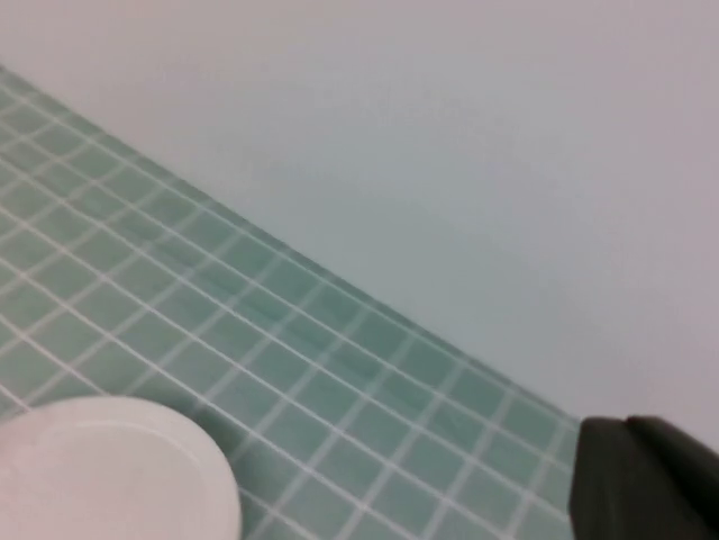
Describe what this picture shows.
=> A pale round object like a plate sits on a green surface with a white grid, with a plain pale area behind it and a dark object in the lower right corner.
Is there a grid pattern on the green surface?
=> Yes, there is.
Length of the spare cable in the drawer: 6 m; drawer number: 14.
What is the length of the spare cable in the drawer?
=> The spare cable in the drawer is 6 m long.
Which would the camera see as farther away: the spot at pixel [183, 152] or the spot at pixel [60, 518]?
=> The spot at pixel [183, 152].
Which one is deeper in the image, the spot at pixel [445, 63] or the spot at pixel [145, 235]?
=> The spot at pixel [145, 235].
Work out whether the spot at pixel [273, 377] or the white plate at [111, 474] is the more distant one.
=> The spot at pixel [273, 377].
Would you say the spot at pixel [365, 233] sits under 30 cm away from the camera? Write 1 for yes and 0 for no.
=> 0
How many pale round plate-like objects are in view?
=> There is one pale round plate-like object in view.
